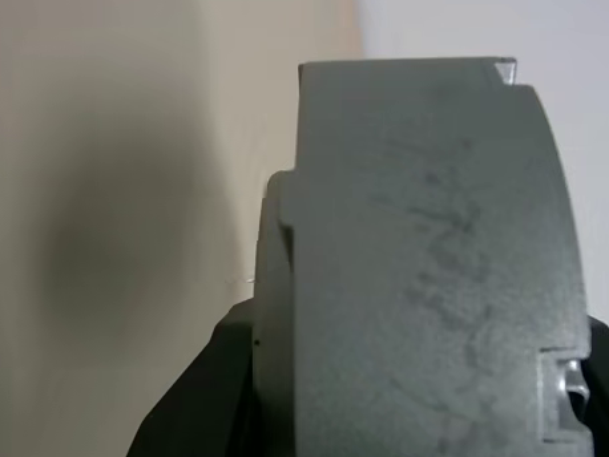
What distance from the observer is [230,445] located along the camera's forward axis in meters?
0.06

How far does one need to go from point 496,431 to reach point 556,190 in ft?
0.10

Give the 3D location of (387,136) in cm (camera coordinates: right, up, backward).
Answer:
(1.1, 1.2, -6.8)

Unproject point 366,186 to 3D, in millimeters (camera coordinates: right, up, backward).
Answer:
(8, 5, -64)

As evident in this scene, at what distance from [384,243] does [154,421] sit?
0.04 metres

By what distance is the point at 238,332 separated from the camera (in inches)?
2.97

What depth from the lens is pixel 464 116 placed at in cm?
6.8

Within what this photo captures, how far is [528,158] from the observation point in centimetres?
6.3

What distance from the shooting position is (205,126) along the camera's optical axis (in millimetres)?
182

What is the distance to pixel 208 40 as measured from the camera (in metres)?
0.19

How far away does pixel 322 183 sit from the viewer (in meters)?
0.07

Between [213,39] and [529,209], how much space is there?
161mm

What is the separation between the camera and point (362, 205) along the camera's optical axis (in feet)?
0.21

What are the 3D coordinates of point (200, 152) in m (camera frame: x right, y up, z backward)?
(-0.033, 0.024, -0.176)

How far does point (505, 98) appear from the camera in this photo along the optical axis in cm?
7.0

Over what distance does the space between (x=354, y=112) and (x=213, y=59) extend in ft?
0.44
